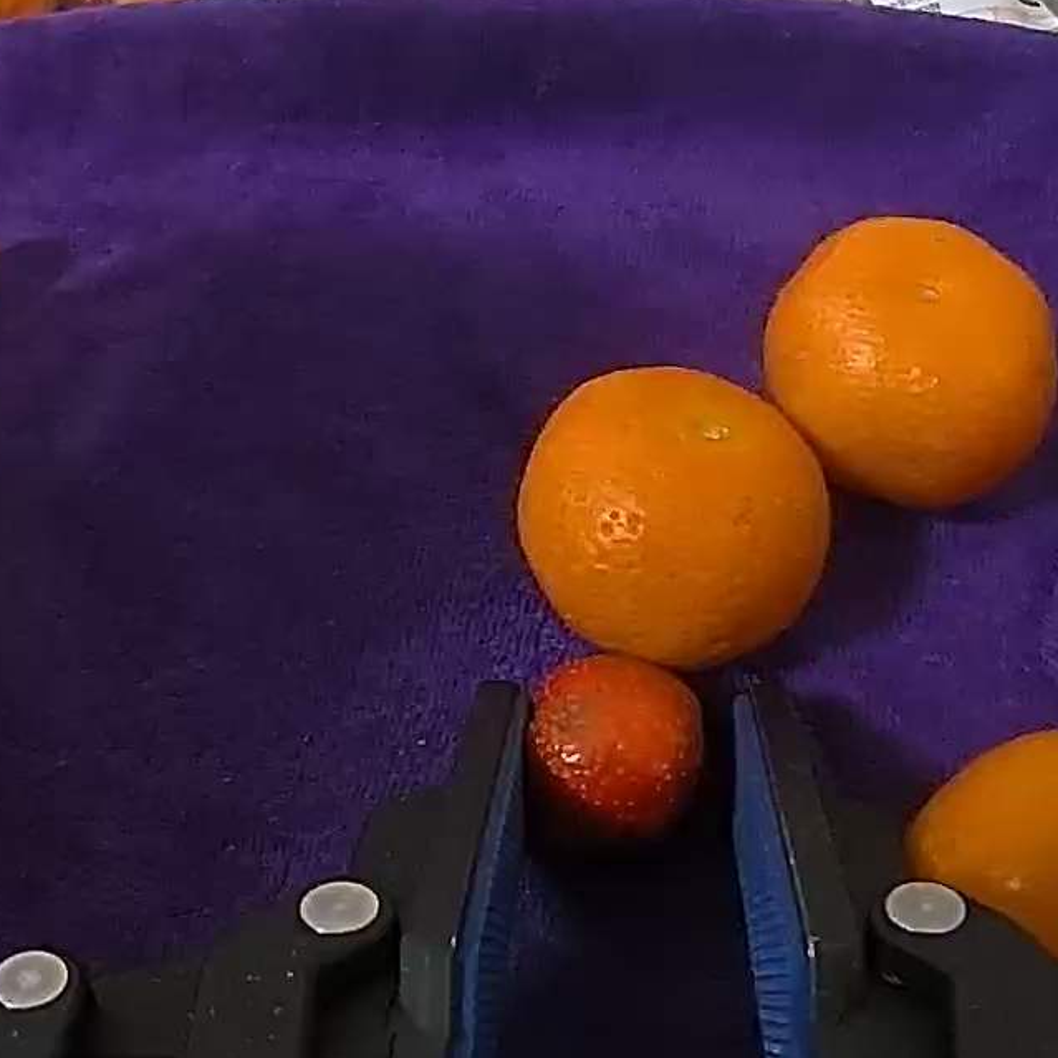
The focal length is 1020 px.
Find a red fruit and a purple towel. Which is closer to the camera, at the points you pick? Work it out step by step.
Red fruit: at (615, 729), depth ≈ 10.9 cm
Purple towel: at (110, 661), depth ≈ 13.5 cm
Depths: 10.9 < 13.5
Closer to the camera: red fruit
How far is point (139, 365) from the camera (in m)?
0.17
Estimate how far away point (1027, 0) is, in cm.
20.2
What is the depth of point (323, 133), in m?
0.21
